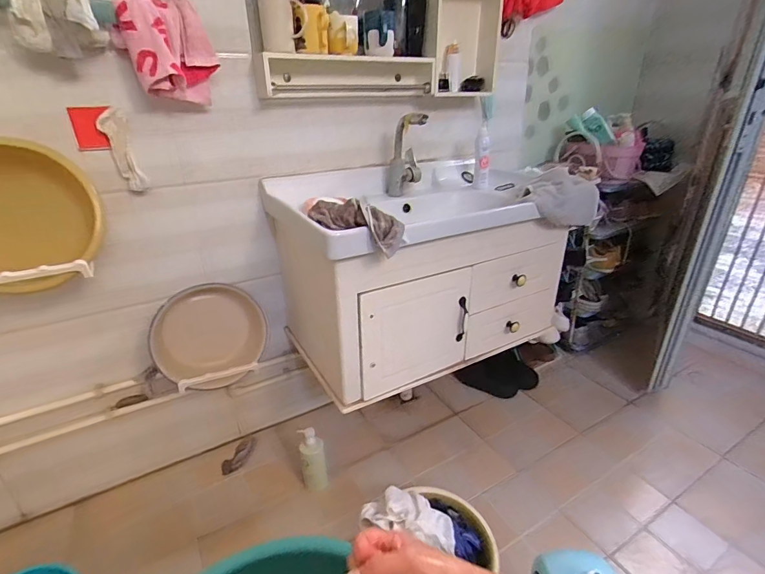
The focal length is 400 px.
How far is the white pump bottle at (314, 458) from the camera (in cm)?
120.8
